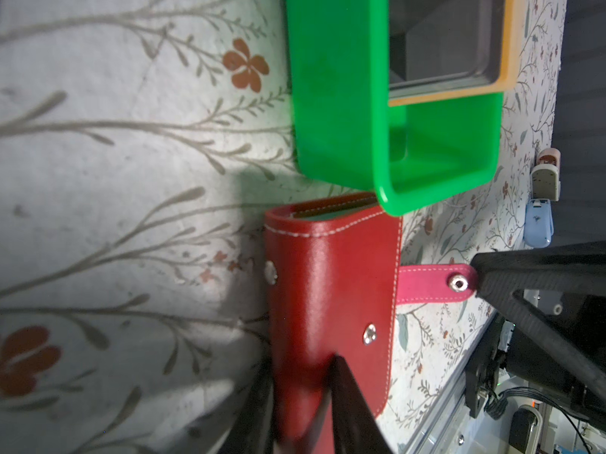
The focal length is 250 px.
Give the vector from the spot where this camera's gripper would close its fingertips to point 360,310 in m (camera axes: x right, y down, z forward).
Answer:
(0.023, -0.021, 0.004)

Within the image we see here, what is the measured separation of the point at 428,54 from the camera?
75 mm

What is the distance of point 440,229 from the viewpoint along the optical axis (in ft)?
0.60

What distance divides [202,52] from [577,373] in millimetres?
201

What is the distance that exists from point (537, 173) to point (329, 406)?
41.7cm

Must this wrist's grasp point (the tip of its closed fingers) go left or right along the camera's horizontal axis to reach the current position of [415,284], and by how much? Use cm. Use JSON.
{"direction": "right", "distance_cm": 6.3}

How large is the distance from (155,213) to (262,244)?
0.03 metres

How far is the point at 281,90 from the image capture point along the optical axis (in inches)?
3.40

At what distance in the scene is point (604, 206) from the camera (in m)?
0.43

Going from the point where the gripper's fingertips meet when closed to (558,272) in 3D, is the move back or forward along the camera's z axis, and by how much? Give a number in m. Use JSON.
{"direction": "forward", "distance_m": 0.028}

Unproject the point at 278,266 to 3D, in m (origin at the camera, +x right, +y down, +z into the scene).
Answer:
(-0.007, 0.011, 0.073)

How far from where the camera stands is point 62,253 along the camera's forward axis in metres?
0.06

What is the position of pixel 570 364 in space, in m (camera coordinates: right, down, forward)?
(0.130, 0.062, 0.123)

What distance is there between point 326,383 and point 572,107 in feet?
2.00

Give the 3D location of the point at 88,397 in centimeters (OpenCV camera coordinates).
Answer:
(-5.2, 3.9, 6.2)

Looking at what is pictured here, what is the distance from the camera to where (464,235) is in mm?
216

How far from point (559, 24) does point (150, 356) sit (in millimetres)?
576

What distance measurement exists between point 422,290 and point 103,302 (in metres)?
0.14

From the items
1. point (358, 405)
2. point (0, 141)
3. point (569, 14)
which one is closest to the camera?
point (0, 141)

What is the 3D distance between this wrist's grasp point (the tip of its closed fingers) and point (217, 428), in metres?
0.03

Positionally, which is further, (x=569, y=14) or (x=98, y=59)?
(x=569, y=14)

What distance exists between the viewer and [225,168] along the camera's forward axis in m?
0.08

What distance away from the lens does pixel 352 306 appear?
92 millimetres

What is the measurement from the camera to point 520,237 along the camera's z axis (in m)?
0.35

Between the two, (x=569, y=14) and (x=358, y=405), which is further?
(x=569, y=14)

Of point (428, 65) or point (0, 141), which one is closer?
point (0, 141)

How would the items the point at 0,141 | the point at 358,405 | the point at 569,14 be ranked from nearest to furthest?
the point at 0,141
the point at 358,405
the point at 569,14
